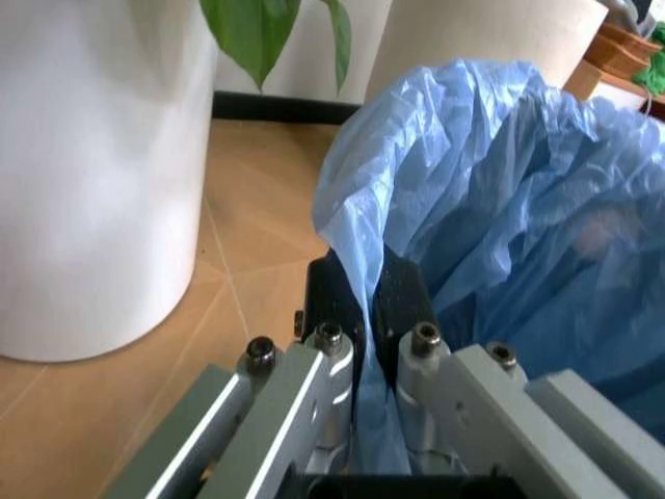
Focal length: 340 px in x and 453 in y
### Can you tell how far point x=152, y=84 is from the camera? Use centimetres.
33.6

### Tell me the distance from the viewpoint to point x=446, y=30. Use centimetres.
61.6

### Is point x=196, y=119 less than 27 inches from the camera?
yes

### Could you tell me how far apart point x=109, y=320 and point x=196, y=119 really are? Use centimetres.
23.5

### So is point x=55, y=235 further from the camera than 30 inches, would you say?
no

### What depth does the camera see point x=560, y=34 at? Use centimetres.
58.7

